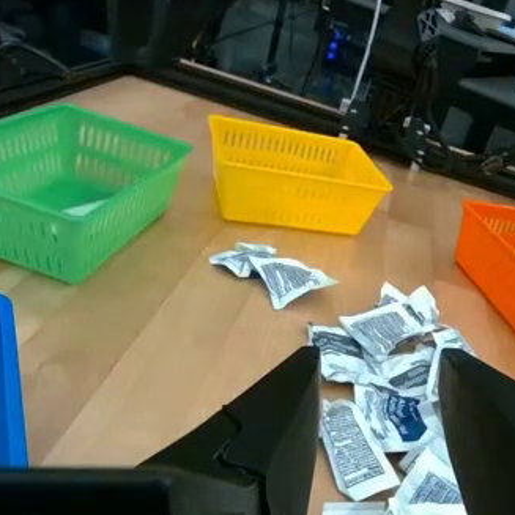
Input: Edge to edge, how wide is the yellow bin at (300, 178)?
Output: approximately 14.5 centimeters
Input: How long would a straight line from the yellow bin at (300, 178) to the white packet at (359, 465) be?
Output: approximately 24.1 centimeters
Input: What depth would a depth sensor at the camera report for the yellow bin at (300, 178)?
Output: approximately 41.0 centimeters
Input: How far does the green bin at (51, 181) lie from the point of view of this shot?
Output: approximately 39.6 centimeters
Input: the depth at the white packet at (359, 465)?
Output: approximately 24.6 centimeters
